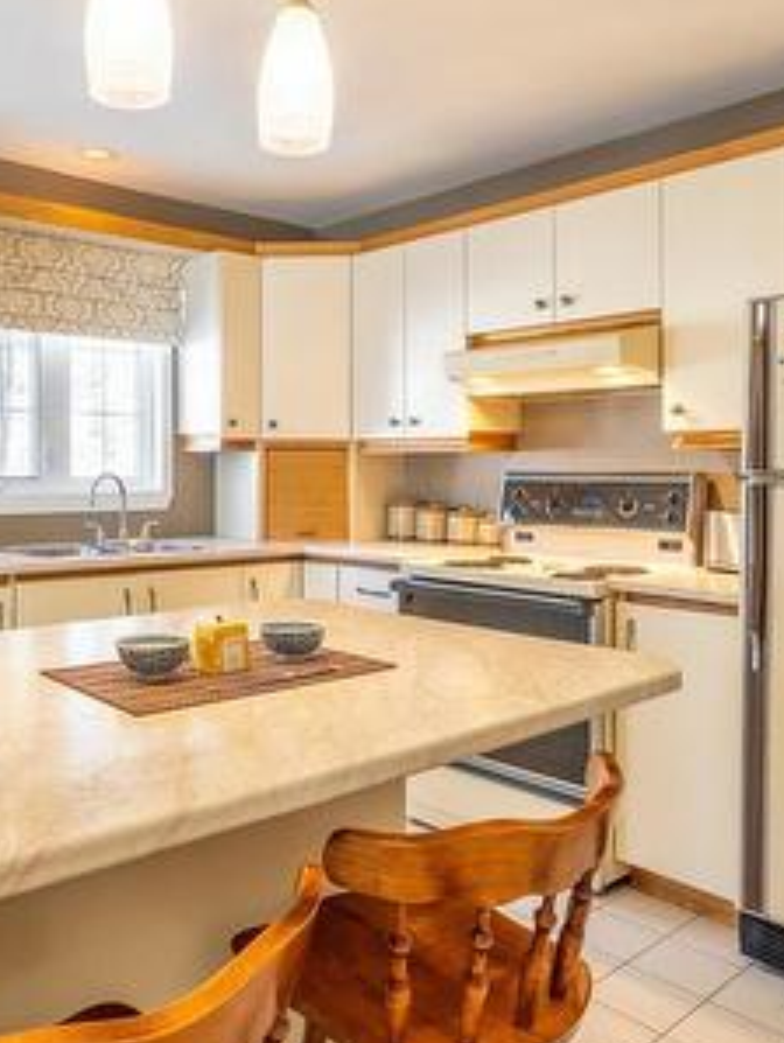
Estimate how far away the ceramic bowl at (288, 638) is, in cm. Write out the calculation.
Edge pixels: (259, 638), (325, 638)
Actual size ~ 10.6 cm
Size in the image = 325 - 259 = 66 px
Focal length ~ 920 px
Distance from the camera = focal length * actual size / size in the image = 920 * 10.6 / 66 = 147.8 cm
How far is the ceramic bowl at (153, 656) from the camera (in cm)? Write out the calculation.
Edge pixels: (116, 656), (190, 656)
Actual size ~ 10.8 cm
Size in the image = 190 - 116 = 74 px
Distance from the camera = focal length * actual size / size in the image = 920 * 10.8 / 74 = 134.3 cm
